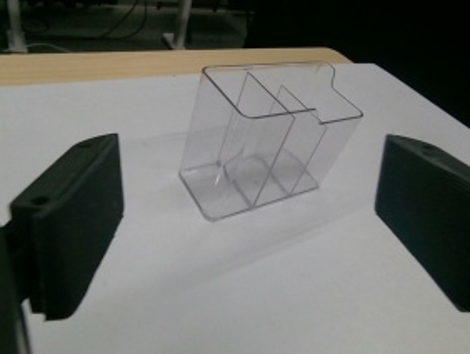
**teleop here, will the organizer fit between the pads at 0.08 m open? (Y/N)**
N

**Tell me the distance from the camera to the organizer. (in m)**
0.249 m

